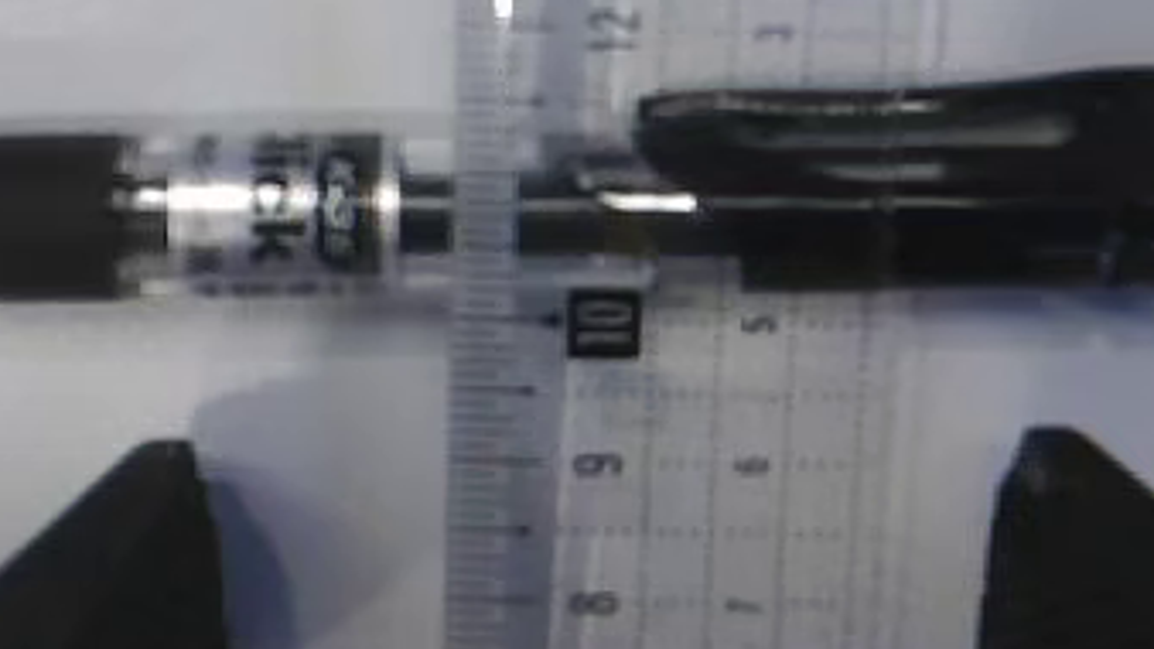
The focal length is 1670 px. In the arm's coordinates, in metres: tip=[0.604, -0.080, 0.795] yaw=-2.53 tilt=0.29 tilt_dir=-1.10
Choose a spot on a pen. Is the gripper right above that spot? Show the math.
Pen: at (438, 210)
Where the gripper would land: (591, 472)
Offset right in the picture ≈ -0.010 m
Offset up in the picture ≈ 0.020 m
Picture right, in the arm's axes = (cos(yaw), sin(yaw)) = (cos(-2.53), sin(-2.53)) = (-0.819, -0.574)
Picture up, in the arm's axes = (-sin(yaw), cos(yaw)) = (0.574, -0.819)
Move = offset right × picture right + offset up × picture up = -0.010 × (-0.819, -0.574) + 0.020 × (0.574, -0.819) = (0.020, -0.011) m
Target = tip + move = (0.604, -0.080) + (0.020, -0.011) = (0.624, -0.091) m
Length of the move = √(0.020² + (-0.011)²) = 0.023 m
Lined up (within 0.02 m)? 0.023 ≥ 0.02, so no
